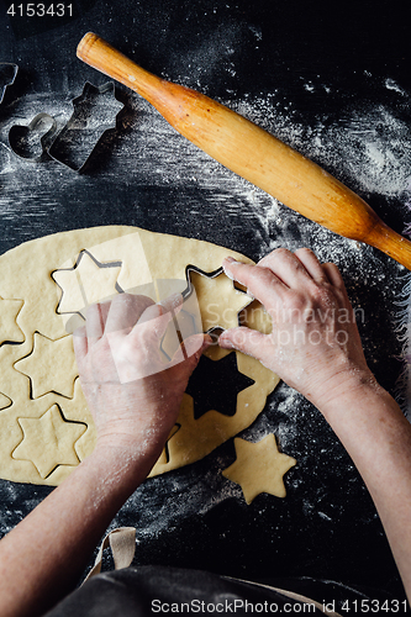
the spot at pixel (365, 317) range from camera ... 46.3 cm
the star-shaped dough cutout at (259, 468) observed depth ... 44.9 cm
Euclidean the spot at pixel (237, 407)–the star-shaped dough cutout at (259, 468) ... 6.1 cm
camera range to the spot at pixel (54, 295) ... 43.5 cm
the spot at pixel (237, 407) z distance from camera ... 44.8 cm
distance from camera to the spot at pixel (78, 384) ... 43.1 cm
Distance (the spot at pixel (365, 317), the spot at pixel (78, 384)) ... 28.1 cm
